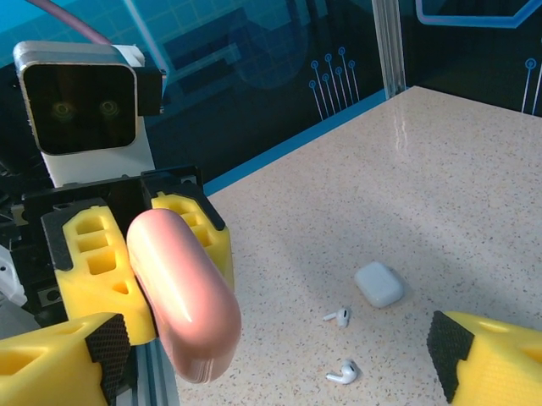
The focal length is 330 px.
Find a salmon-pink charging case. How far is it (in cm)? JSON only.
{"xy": [183, 296], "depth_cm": 9.7}
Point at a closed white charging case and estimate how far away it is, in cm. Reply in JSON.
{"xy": [378, 283], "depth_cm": 40.2}
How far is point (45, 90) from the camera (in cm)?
12.9
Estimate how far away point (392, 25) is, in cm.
75.5
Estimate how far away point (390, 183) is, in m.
0.561
